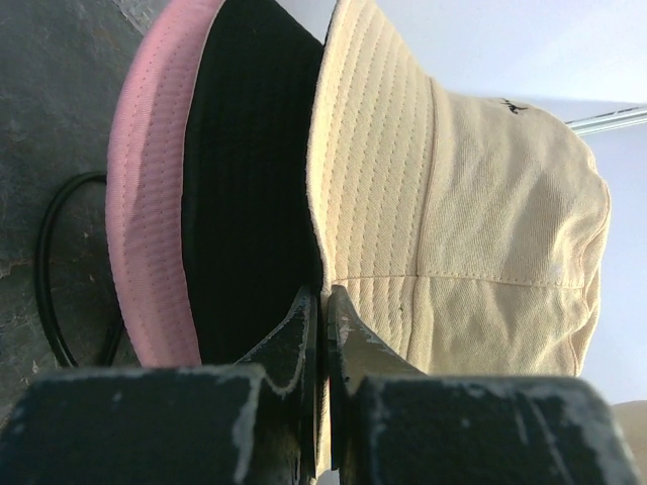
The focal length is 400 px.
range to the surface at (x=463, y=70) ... 56 cm
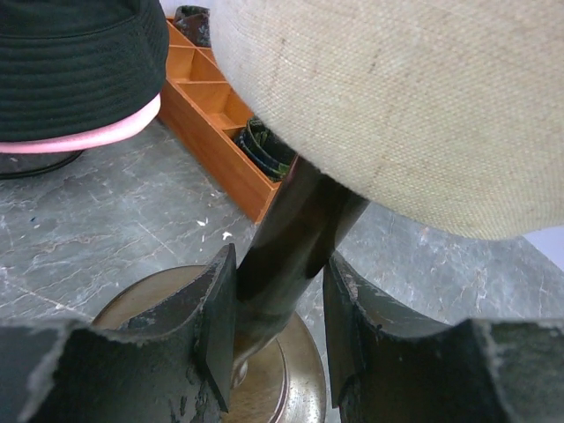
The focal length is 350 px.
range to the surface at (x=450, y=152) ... 6 cm
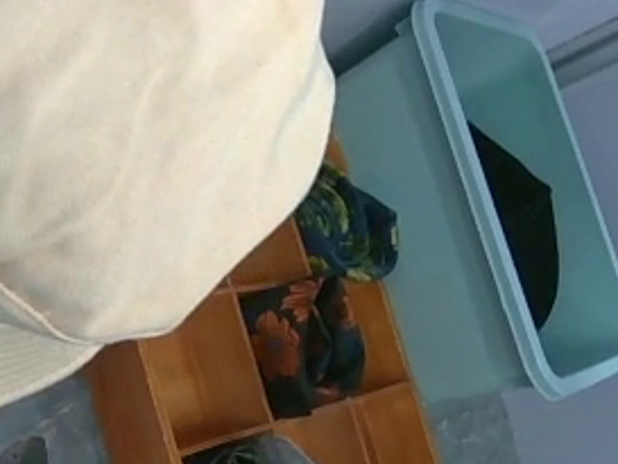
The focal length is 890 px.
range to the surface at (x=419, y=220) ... 65 cm
